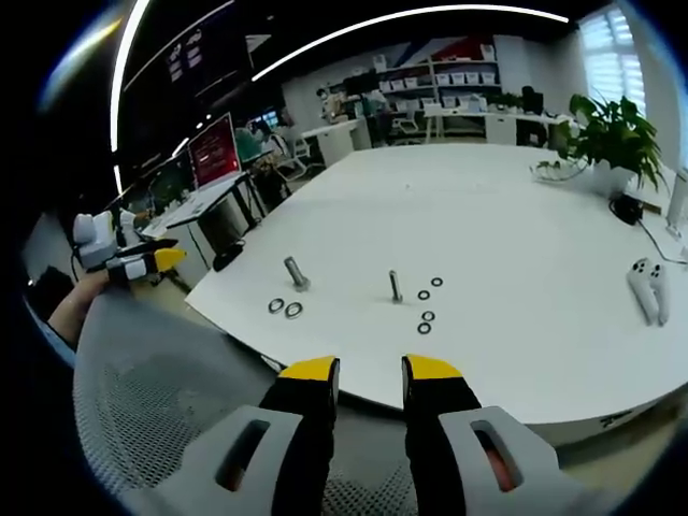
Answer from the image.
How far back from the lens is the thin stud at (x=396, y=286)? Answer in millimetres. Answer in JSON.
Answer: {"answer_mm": 335}
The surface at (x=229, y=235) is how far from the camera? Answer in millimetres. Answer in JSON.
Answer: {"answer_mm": 2216}
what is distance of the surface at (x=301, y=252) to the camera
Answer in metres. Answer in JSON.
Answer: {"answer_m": 0.534}
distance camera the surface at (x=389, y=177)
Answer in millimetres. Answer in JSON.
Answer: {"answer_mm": 783}
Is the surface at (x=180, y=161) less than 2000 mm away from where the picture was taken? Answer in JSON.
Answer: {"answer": false}
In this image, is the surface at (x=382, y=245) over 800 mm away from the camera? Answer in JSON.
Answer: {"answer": false}
